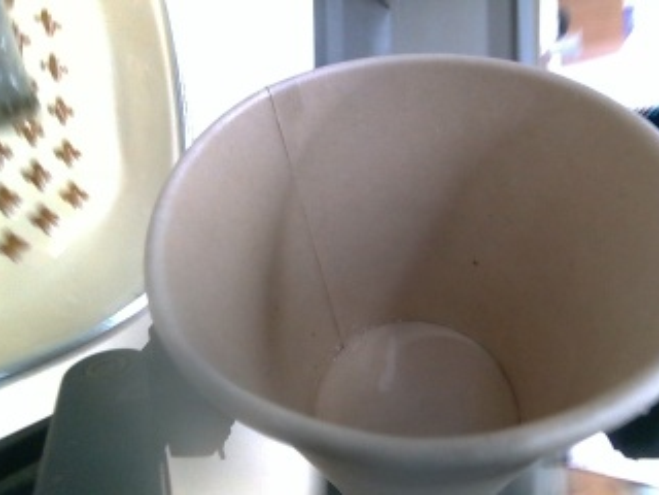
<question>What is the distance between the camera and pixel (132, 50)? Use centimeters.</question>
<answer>The camera is 14.3 centimeters from pixel (132, 50).</answer>
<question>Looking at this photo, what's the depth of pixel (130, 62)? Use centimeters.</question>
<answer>Somewhere near 14.4 centimeters.</answer>
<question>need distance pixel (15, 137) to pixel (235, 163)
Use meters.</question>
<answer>The distance is about 0.078 meters.</answer>
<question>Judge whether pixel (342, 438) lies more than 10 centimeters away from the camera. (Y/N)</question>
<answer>N</answer>
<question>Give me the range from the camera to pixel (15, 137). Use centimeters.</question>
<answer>Its depth is about 12.7 centimeters.</answer>
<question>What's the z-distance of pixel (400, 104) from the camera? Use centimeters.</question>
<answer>About 10.0 centimeters from the camera.</answer>
